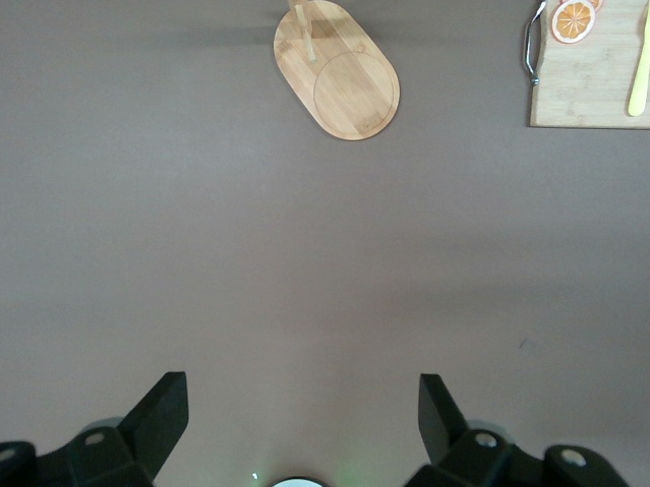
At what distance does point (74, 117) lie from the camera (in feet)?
2.018

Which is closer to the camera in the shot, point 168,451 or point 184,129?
point 168,451

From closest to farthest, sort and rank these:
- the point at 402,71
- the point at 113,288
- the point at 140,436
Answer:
1. the point at 140,436
2. the point at 402,71
3. the point at 113,288

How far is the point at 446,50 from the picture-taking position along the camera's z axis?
590 millimetres

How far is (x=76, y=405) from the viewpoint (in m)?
0.685

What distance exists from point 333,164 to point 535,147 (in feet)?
1.035

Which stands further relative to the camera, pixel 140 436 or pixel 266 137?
pixel 266 137

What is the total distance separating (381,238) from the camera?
0.632m

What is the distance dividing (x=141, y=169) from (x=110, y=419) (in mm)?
440

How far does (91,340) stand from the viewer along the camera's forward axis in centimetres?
66.7

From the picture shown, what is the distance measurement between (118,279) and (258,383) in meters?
0.293

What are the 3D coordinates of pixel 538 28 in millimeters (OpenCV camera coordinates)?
(315, -316, 576)

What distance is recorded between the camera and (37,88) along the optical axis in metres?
0.610

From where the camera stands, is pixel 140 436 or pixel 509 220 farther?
pixel 509 220

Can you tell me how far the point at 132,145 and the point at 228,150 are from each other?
0.497ft

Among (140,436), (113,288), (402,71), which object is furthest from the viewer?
(113,288)

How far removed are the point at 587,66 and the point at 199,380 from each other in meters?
0.785

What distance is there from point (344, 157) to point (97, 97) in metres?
0.394

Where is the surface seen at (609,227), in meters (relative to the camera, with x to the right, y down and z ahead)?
(0.456, -0.026, 0.622)

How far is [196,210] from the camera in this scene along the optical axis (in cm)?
63.2

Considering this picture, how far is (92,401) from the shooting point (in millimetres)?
684

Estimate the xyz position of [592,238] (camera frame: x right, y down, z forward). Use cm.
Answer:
(43.0, -0.8, 62.6)

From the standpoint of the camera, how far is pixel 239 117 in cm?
61.0
